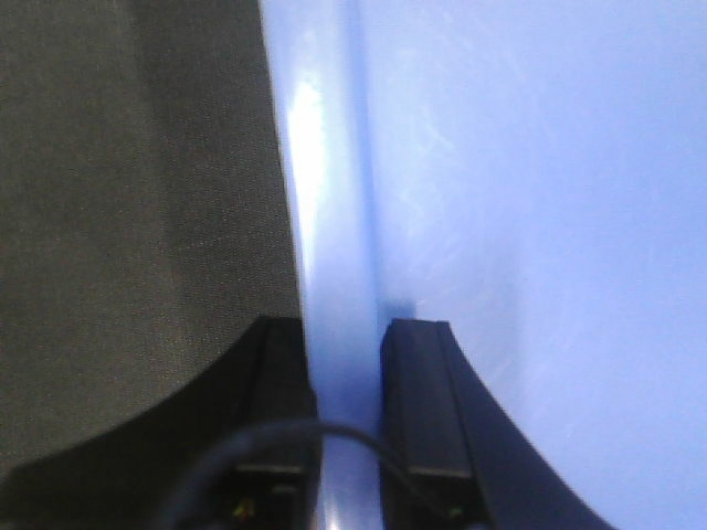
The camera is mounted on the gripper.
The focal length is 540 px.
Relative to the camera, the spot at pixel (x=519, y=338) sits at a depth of 15.6 cm.
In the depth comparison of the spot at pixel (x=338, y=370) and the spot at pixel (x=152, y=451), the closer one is the spot at pixel (x=152, y=451).
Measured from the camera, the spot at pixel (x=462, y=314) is 15.5 cm away.
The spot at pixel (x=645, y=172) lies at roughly 14.6 cm from the camera.
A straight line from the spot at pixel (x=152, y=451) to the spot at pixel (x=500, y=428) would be 4.7 cm long.
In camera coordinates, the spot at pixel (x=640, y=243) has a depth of 14.9 cm.
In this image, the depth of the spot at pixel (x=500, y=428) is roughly 7.9 cm.
